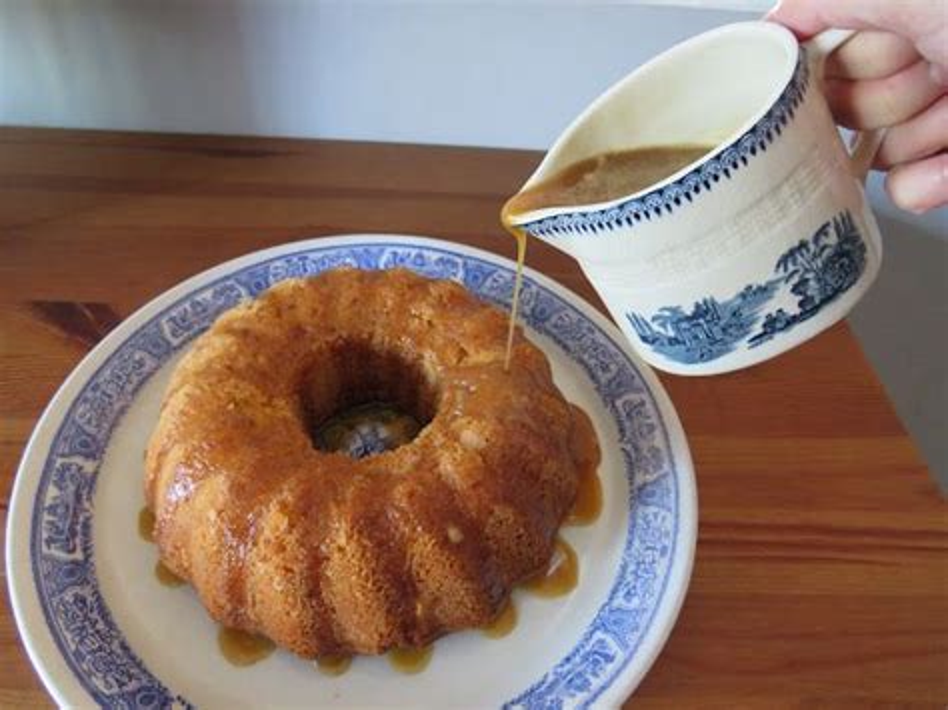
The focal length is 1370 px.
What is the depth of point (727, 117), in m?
0.518
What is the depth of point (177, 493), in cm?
56.9
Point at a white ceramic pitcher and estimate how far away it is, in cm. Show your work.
Location: (723, 207)
Endpoints: (699, 371), (751, 23)
Apparent span = sqrt((751 - 699)^2 + (371 - 23)^2) = 352 px
Real span: about 12.5 cm
Depth = focal length * real span / apparent span = 1370 * 12.5 / 352 = 48.7 cm
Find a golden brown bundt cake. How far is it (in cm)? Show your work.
Location: (345, 507)
Endpoints: (149, 495), (589, 431)
Apparent span = sqrt((589 - 149)^2 + (495 - 431)^2) = 445 px
Real span: about 18.5 cm
Depth = focal length * real span / apparent span = 1370 * 18.5 / 445 = 57.0 cm
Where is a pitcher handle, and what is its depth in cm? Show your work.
Location: (861, 137)
Endpoints: (821, 33), (867, 177)
Apparent span = sqrt((867 - 821)^2 + (177 - 33)^2) = 151 px
Real span: about 5.7 cm
Depth = focal length * real span / apparent span = 1370 * 5.7 / 151 = 51.7 cm
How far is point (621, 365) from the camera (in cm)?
65.8
